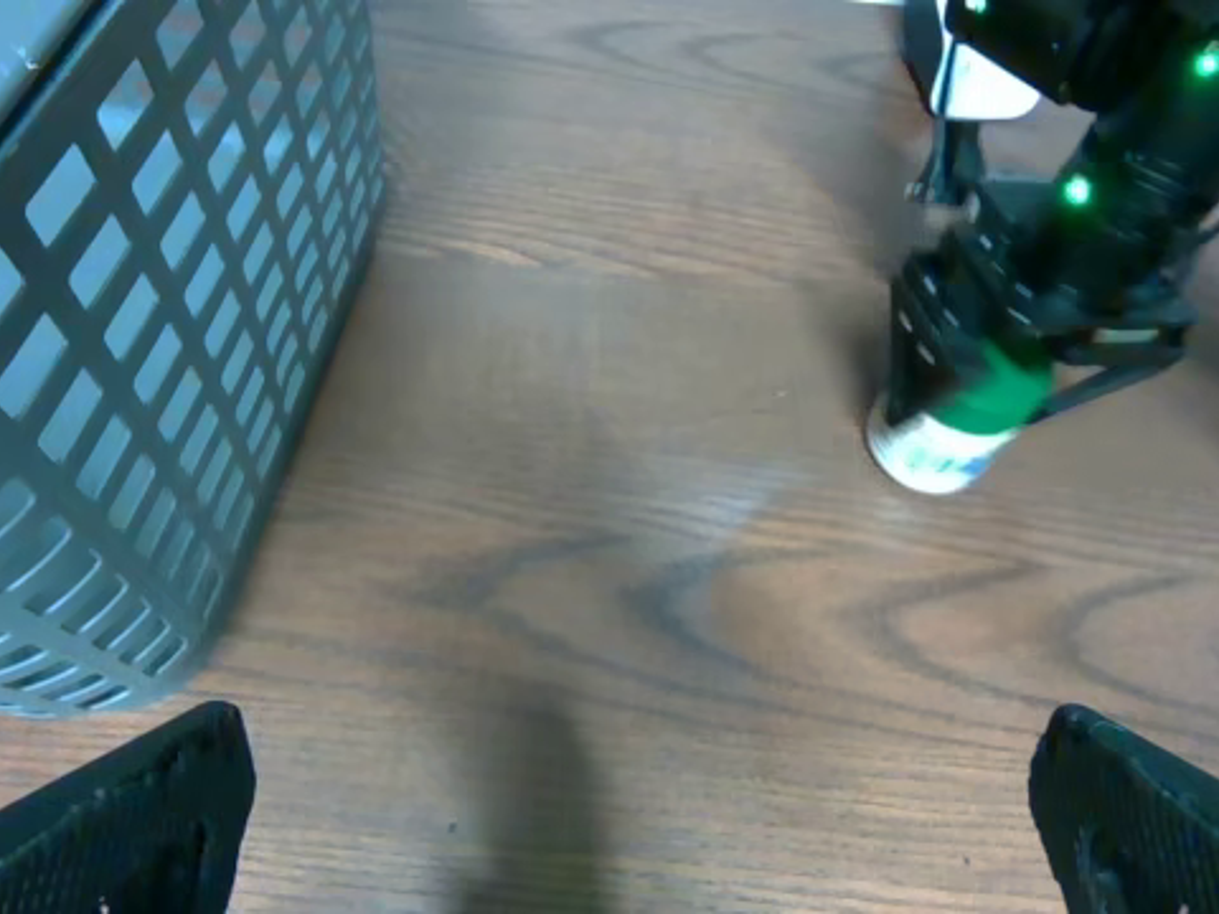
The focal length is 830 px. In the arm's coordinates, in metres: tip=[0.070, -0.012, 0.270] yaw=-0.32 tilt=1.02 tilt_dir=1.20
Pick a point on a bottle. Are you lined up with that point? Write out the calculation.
Bottle: pixel (938, 448)
Spot straight below the gripper: (572, 911)
Offset right in the picture ~ 0.169 m
Offset up in the picture ~ 0.200 m
Picture right, in the arm's axes = (cos(yaw), sin(yaw)) = (cos(-0.32), sin(-0.32)) = (0.949, -0.315)
Picture up, in the arm's axes = (-sin(yaw), cos(yaw)) = (0.315, 0.949)
Move = offset right * picture right + offset up * picture up = 0.169 * (0.949, -0.315) + 0.200 * (0.315, 0.949) = (0.223, 0.137) m
Target = tip + move = (0.070, -0.012) + (0.223, 0.137) = (0.293, 0.125) m
Distance to move = sqrt(0.223**2 + 0.137**2) = 0.262 m
Lined up (within 0.02 m)? 0.262 >= 0.02, so no
